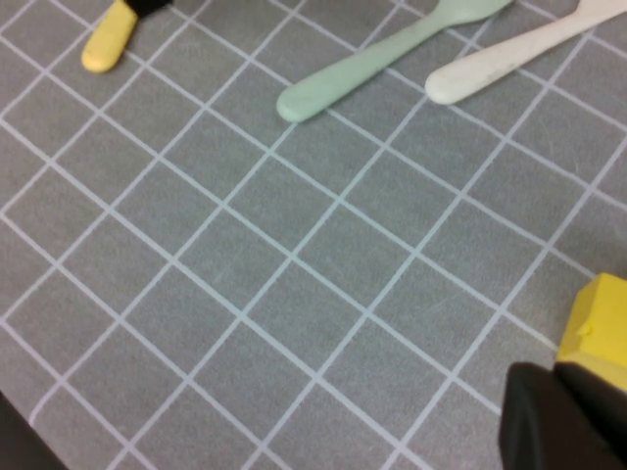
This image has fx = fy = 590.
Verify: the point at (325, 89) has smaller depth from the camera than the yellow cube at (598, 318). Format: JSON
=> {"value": false}
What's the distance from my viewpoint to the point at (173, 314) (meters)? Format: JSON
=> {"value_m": 0.300}
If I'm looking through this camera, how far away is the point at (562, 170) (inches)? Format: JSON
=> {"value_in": 11.9}
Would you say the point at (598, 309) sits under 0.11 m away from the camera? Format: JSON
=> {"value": false}
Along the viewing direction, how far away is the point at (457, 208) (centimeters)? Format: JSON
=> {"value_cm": 30.2}
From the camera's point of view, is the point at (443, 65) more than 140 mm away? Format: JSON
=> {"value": true}
